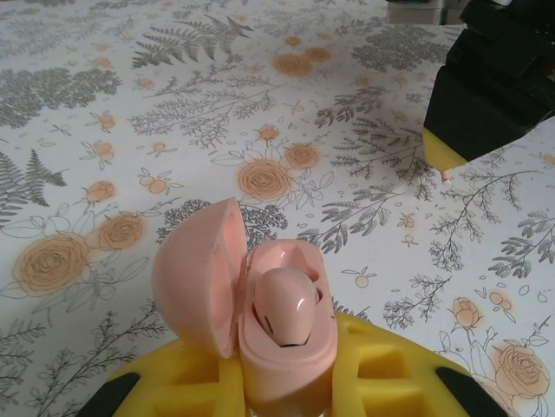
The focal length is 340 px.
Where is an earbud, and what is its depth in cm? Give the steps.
Pixel: (286, 294)
Opposite edges: (286, 268), (286, 346)
Span in the image = 346 - 268 = 78 px
True span ≈ 1.5 cm
Distance from the camera = focal length × true span / span in the image = 340 × 1.5 / 78 = 6.5 cm
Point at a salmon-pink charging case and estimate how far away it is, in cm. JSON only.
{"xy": [205, 274], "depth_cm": 6.3}
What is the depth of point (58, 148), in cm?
25.8
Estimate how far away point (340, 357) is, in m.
0.066
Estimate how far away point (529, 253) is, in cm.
23.9
